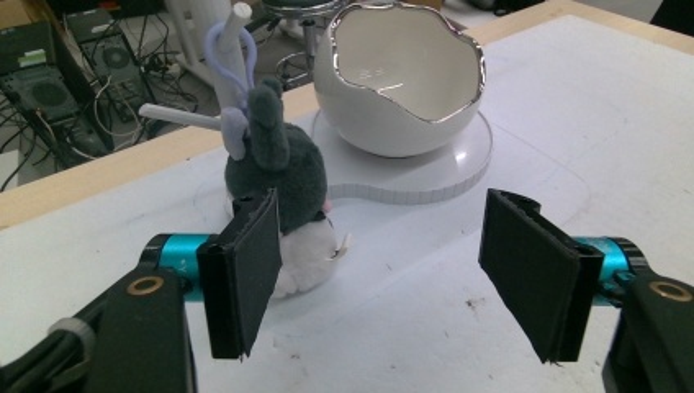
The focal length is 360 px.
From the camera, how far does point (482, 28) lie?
535 millimetres

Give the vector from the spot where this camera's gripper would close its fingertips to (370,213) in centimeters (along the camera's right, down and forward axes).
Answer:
(0.9, 0.6, 16.6)

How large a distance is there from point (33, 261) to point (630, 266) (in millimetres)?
340

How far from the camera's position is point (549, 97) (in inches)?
15.23

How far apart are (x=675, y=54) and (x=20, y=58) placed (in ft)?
5.083

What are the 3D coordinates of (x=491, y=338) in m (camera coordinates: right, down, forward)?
(0.087, 0.085, 0.213)

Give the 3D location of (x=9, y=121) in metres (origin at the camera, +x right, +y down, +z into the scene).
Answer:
(-1.391, -0.307, 1.452)

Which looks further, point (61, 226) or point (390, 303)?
point (61, 226)

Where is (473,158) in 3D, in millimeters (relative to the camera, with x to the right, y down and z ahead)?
(108, -33, 303)

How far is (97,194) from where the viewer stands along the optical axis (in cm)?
32.0

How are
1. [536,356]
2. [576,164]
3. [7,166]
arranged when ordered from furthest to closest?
[7,166] → [576,164] → [536,356]

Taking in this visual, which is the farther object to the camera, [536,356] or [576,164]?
[576,164]

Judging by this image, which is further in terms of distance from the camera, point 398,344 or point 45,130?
point 45,130

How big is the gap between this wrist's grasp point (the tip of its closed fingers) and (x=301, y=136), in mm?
103

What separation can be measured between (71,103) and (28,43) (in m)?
0.222

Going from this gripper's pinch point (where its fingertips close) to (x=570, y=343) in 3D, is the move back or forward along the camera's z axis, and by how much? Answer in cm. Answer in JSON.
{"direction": "back", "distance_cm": 4.2}

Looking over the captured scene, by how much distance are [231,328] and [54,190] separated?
355 mm

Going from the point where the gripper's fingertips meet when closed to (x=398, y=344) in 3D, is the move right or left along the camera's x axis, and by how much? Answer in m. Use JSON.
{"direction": "right", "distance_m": 0.021}

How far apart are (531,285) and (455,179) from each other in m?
0.212

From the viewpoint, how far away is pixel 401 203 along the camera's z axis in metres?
0.284

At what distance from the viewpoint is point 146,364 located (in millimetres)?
48

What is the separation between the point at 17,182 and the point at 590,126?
1364 mm

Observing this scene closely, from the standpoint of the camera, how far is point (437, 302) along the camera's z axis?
23.0cm

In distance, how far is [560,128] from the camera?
0.350 m

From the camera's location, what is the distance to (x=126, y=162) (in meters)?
0.351

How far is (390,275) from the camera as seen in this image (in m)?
0.243

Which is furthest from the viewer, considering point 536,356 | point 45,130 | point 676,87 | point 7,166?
point 45,130
